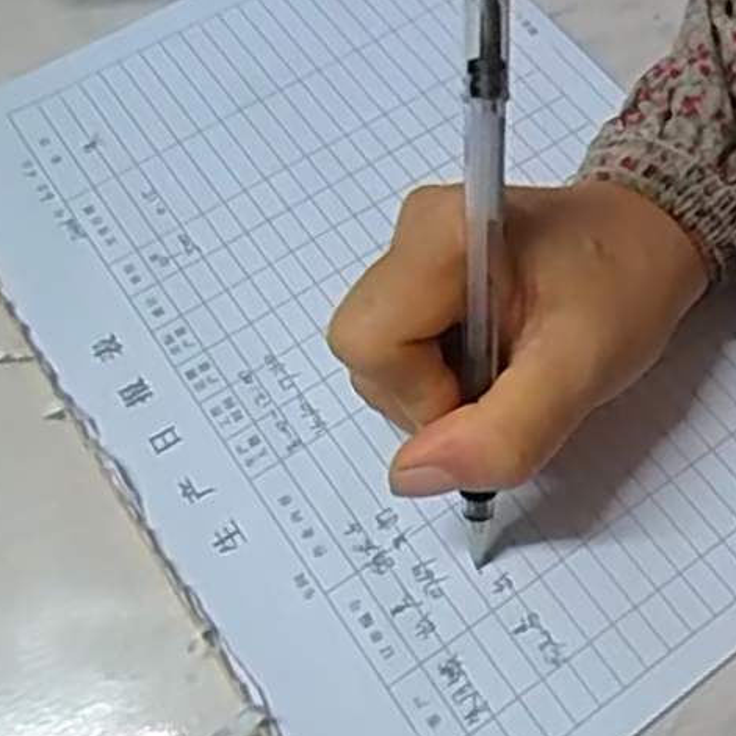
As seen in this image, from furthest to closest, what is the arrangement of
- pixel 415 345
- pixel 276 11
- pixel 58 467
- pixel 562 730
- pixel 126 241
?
pixel 276 11
pixel 126 241
pixel 58 467
pixel 562 730
pixel 415 345

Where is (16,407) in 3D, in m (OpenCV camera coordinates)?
(-0.103, 0.011, 0.322)

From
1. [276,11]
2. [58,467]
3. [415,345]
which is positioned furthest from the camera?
[276,11]

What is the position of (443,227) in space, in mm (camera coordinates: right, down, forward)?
(18, -33, 251)

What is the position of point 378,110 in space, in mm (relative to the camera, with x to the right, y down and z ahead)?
(3, -89, 364)

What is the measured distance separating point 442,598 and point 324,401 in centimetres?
6.7

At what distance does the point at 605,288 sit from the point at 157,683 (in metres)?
0.155

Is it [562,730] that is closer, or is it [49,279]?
[562,730]

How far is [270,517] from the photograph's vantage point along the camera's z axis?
0.304 meters

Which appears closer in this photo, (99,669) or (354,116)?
(99,669)

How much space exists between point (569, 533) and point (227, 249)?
139 mm

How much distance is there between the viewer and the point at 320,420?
12.41 inches

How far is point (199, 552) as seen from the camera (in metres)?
0.299

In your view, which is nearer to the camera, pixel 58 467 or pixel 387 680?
pixel 387 680

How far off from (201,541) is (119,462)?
34 mm

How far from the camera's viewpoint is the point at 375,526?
300 mm

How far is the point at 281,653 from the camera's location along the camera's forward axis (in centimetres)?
28.6

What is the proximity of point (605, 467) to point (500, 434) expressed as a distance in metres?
0.068

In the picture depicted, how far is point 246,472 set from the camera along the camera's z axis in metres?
0.310

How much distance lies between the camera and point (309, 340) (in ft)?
1.070

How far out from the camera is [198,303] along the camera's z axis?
1.097 feet

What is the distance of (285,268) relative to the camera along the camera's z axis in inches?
13.31

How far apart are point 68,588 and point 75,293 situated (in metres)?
0.092
